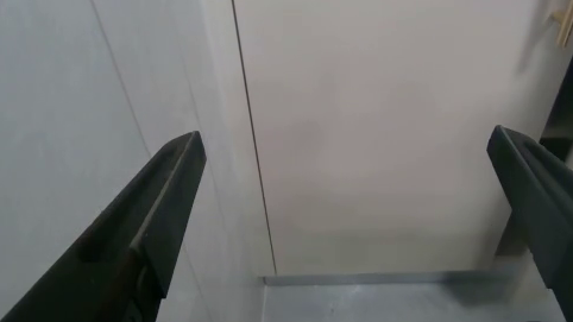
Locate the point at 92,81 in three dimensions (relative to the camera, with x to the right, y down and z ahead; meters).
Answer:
(-0.108, -0.044, 0.225)

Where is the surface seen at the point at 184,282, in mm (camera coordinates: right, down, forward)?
(-93, 113, 369)

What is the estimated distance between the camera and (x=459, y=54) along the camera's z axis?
0.399 m

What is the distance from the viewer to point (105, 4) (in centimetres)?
23.7

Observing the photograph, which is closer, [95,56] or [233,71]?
[95,56]

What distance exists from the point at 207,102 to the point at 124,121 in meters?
0.145

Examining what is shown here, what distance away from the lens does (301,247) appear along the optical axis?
0.616 meters

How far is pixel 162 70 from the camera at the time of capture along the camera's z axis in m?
0.306

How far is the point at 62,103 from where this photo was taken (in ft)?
0.666

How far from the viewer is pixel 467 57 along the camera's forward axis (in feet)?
1.318

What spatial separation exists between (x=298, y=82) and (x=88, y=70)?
23.5 centimetres

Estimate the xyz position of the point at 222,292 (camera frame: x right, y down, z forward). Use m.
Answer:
(-0.077, 0.161, 0.483)

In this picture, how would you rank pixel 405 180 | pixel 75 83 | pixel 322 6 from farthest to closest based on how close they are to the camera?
pixel 405 180
pixel 322 6
pixel 75 83

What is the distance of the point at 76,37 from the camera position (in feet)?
0.700

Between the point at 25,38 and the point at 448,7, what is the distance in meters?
0.346

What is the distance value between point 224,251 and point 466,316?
48.5 centimetres

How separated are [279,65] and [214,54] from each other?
0.067m

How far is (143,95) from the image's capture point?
280mm

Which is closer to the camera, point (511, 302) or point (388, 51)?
point (388, 51)

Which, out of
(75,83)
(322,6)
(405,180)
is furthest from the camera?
(405,180)

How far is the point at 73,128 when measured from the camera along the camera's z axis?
211 millimetres

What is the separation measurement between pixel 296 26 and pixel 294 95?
0.255ft
